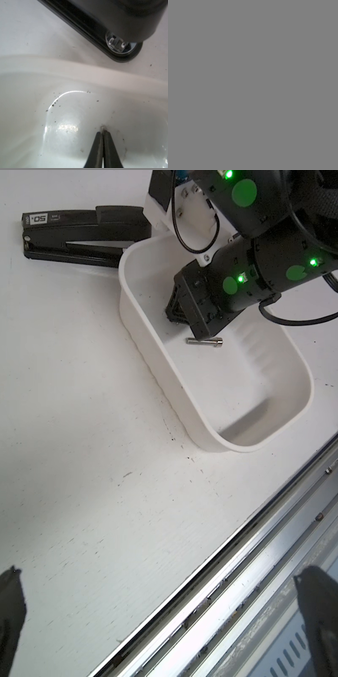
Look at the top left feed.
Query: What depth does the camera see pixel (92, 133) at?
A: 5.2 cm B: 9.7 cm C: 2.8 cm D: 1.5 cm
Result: B
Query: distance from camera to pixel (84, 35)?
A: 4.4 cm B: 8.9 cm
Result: B
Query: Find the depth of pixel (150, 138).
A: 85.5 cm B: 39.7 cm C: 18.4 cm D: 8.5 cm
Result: D
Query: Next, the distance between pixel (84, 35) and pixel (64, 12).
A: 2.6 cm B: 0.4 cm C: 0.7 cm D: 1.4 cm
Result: A
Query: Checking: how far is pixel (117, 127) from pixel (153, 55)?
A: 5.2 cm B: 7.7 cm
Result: B
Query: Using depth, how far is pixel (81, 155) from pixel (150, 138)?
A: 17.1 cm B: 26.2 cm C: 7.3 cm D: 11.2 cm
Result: C
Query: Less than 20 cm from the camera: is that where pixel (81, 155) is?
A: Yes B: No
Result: A
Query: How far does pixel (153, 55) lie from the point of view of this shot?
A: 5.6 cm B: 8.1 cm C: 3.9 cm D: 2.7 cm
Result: B
